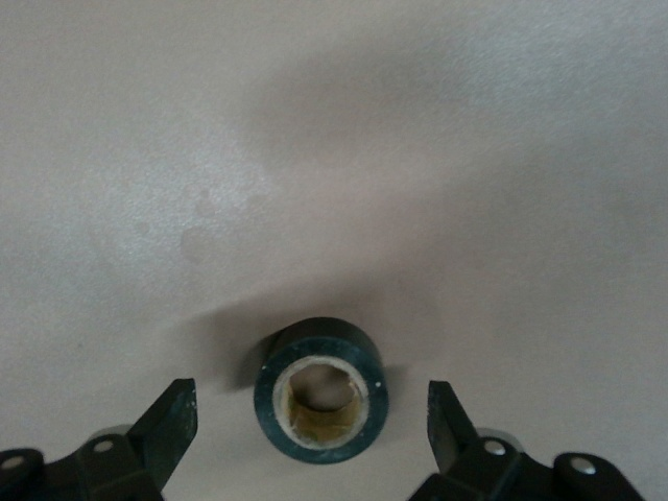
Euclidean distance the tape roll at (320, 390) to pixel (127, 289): 8.6 cm
